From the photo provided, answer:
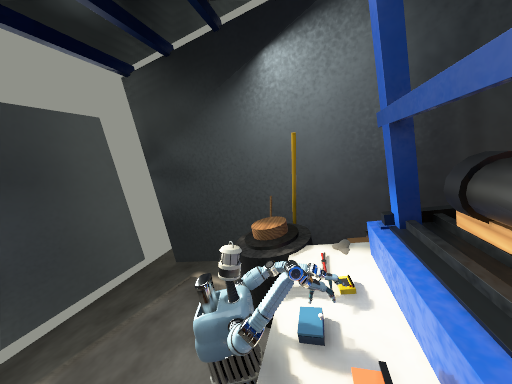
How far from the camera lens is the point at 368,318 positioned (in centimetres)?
102.9

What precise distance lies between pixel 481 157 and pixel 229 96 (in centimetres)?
304.9

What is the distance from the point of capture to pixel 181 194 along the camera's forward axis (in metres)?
3.787

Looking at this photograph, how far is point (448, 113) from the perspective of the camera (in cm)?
229.2

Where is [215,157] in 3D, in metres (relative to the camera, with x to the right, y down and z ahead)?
(-0.741, -0.632, 3.382)

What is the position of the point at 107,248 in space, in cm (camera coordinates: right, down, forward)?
(-324.8, 123.6, 404.0)

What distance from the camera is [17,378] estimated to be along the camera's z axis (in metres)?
2.099

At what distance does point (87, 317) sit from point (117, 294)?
0.504 metres

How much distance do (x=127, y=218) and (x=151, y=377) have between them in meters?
3.678

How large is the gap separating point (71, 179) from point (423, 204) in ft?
19.920

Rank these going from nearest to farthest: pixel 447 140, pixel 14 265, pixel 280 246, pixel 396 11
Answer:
pixel 396 11 < pixel 280 246 < pixel 447 140 < pixel 14 265

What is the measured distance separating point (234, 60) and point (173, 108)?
1.401 m

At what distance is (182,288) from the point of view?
314.8 centimetres

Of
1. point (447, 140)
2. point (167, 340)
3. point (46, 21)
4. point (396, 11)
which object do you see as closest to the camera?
point (396, 11)

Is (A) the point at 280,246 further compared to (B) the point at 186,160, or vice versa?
(B) the point at 186,160

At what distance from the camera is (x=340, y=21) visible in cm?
242.7

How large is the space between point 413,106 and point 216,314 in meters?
1.464

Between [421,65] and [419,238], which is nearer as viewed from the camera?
[419,238]

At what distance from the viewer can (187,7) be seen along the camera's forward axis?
9.007 ft

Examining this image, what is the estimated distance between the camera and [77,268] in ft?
11.542

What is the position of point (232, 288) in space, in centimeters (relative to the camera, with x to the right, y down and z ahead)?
(-14.8, 60.7, 116.2)

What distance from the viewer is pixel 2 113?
9.677ft

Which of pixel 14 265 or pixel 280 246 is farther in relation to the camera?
pixel 14 265
